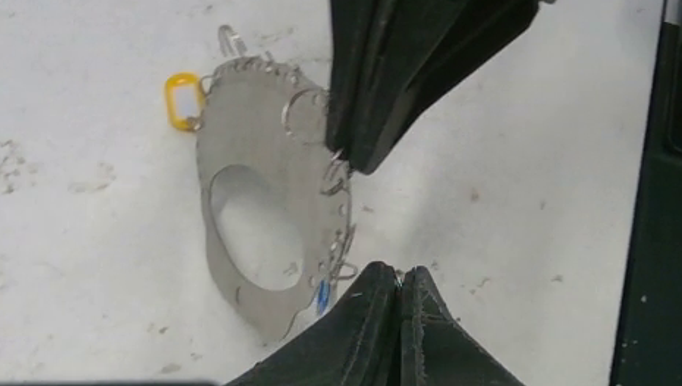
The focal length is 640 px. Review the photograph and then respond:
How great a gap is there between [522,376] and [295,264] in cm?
13.3

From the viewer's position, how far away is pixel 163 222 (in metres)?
0.361

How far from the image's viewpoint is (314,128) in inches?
9.57

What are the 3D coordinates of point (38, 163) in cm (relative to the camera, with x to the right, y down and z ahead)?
(-16.8, -1.6, 38.0)

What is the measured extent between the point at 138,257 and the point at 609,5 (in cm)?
40.2

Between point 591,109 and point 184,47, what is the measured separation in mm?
281

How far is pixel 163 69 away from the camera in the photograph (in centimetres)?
42.7

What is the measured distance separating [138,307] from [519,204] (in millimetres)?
221

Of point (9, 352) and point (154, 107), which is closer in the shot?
point (9, 352)

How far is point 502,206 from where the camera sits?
377 mm

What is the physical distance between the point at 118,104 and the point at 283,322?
18.8cm

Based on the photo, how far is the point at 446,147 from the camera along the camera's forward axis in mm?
401

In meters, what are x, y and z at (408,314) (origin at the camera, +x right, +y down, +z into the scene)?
(0.012, 0.021, 0.110)

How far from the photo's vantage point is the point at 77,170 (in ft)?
1.242

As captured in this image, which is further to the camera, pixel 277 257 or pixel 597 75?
pixel 597 75

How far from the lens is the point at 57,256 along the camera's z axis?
0.347 meters

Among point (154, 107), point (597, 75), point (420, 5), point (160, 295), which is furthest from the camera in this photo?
point (597, 75)

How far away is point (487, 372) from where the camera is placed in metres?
0.083

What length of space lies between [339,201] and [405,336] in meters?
0.131

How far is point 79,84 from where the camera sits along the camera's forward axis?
0.416 m

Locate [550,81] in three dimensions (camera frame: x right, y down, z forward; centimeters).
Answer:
(15.0, -8.0, 44.2)

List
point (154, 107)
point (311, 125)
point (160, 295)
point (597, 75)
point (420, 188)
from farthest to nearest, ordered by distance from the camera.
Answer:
point (597, 75) > point (154, 107) > point (420, 188) > point (160, 295) > point (311, 125)

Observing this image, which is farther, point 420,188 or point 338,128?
point 420,188
